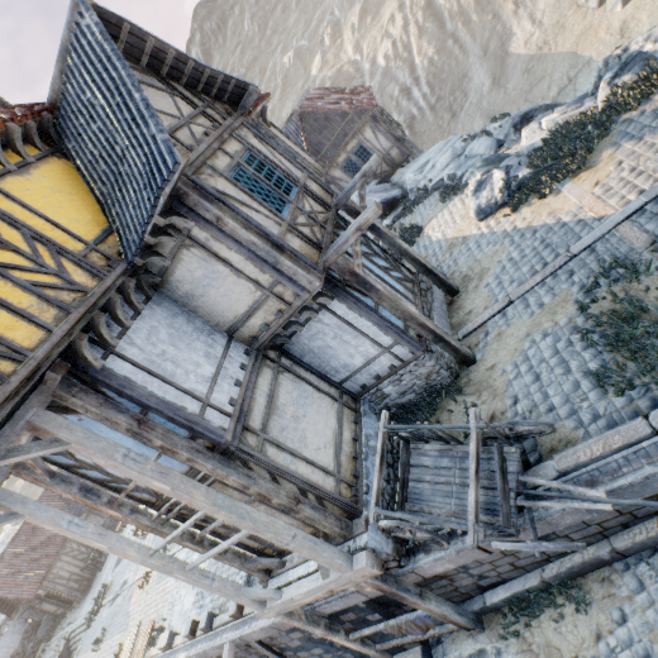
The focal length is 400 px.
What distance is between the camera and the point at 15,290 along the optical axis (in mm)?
5272

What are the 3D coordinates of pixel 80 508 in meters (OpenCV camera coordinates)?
(-18.31, 13.13, 28.60)

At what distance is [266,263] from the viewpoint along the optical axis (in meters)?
7.17

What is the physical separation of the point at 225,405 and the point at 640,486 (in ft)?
20.3

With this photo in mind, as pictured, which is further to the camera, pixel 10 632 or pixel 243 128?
pixel 10 632

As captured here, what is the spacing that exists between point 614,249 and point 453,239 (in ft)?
17.6

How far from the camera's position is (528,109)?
13.6 meters

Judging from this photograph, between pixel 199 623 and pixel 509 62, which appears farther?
pixel 509 62

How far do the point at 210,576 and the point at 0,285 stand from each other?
665 cm

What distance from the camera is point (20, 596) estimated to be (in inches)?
982

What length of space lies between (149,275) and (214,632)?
10.4 metres

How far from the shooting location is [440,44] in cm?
4264

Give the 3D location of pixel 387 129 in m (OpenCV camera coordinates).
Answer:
(2.91, -10.10, 20.66)

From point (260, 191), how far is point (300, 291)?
2248mm

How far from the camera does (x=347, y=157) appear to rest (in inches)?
845

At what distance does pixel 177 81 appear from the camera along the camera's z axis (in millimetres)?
8345

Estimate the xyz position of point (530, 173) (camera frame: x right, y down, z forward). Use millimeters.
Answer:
(5223, -4058, 10950)

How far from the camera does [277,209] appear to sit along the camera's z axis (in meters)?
8.00

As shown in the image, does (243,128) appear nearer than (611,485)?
No

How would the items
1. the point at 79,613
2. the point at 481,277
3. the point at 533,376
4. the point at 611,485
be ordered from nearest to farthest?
the point at 611,485 < the point at 533,376 < the point at 481,277 < the point at 79,613

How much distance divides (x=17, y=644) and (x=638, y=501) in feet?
131

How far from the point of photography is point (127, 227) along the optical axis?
688 centimetres

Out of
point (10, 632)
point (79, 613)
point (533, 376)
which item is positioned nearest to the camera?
point (533, 376)
